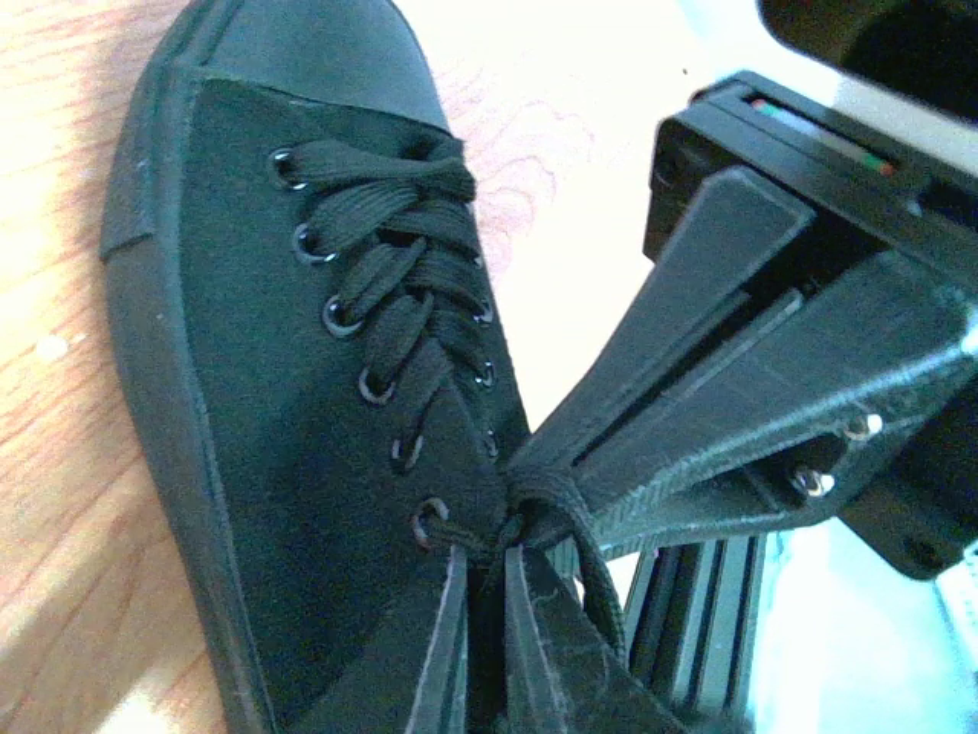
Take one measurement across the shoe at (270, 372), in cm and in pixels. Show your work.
Actual size ≈ 7.9 cm
Endpoints: (128, 403), (499, 323)
Size in the image = √((499 − 128)² + (403 − 323)²) = 380 px
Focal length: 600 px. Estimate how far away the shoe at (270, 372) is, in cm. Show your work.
Distance from the camera = focal length × actual size ÷ size in the image = 600 × 7.9 ÷ 380 = 12.5 cm
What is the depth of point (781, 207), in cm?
10.0
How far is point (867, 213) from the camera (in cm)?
9.6
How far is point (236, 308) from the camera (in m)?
0.116
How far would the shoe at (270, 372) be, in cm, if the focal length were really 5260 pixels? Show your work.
Distance from the camera = focal length × actual size ÷ size in the image = 5260 × 7.9 ÷ 380 = 109.4 cm
